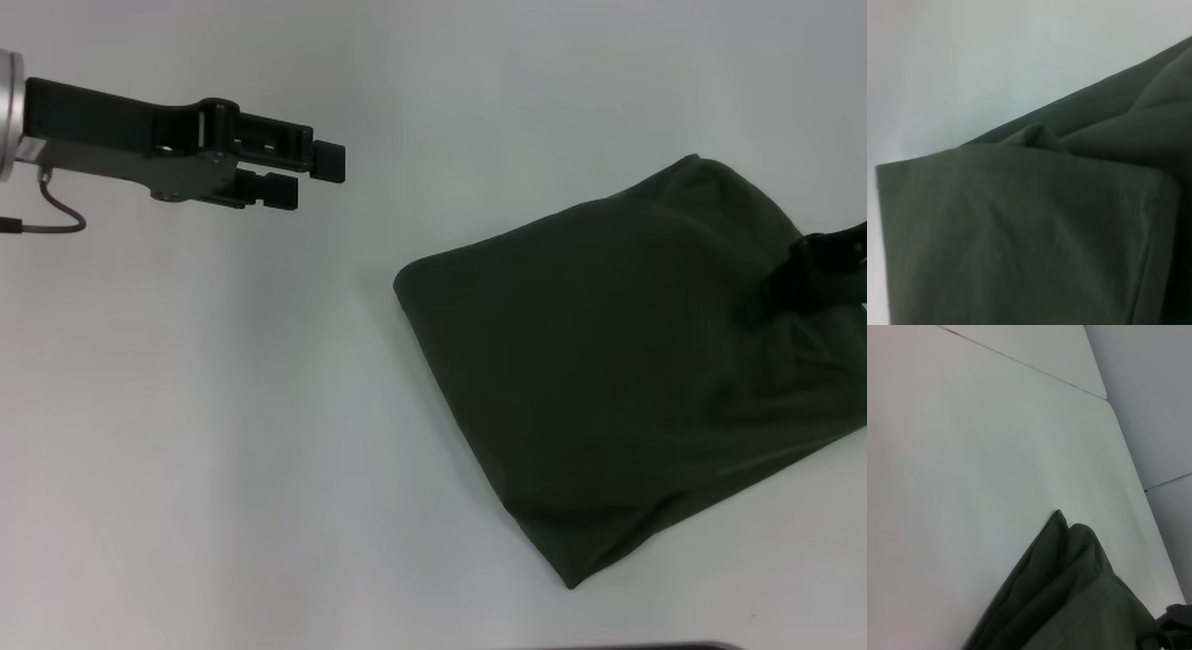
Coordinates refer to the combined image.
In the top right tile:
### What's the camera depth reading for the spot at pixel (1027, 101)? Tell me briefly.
Estimated at 0.285 m.

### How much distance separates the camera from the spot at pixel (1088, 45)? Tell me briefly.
Maybe 0.262 m.

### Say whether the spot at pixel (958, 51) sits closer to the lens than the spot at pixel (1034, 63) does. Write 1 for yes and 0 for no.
0

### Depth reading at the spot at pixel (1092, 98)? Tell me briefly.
I'd say 0.252 m.

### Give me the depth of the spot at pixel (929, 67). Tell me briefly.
I'd estimate 0.348 m.

